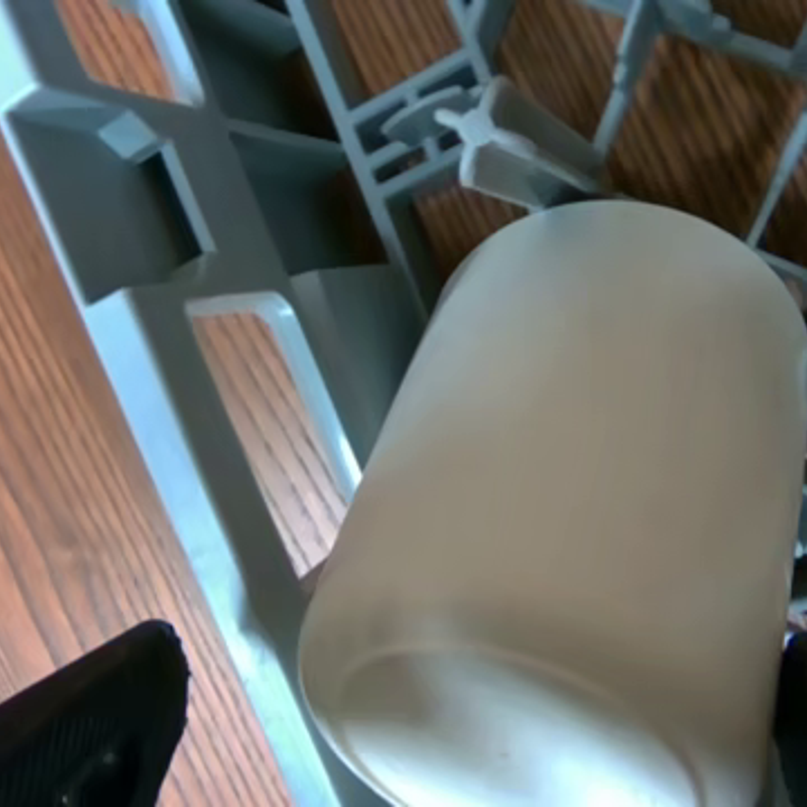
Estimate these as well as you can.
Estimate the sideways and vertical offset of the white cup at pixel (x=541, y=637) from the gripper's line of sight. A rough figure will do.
right: 7 mm / up: 17 mm
